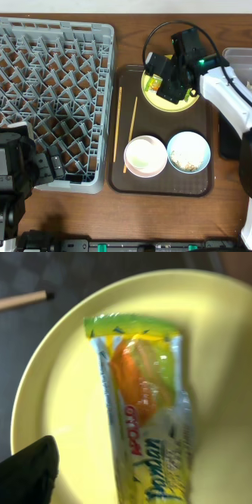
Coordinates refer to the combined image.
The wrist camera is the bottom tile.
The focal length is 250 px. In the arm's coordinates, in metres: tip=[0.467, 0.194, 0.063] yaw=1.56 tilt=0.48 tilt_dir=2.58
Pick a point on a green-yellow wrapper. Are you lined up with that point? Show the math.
Green-yellow wrapper: pixel (141, 398)
Where the gripper would land: (128, 420)
Error right in the image ~ 0.008 m
Error up in the image ~ 0.014 m
Image right, in the arm's axes = (cos(yaw), sin(yaw)) = (cos(1.56), sin(1.56)) = (0.011, 1.000)
Image up, in the arm's axes = (-sin(yaw), cos(yaw)) = (-1.000, 0.011)
Move = error right * image right + error up * image up = 0.008 * (0.011, 1.000) + 0.014 * (-1.000, 0.011) = (-0.014, 0.008) m
New position = tip + move = (0.467, 0.194) + (-0.014, 0.008) = (0.453, 0.202) m
Length of the move = sqrt((-0.014)**2 + 0.008**2) = 0.016 m
Lined up (within 0.02 m)? 0.016 < 0.02, so yes
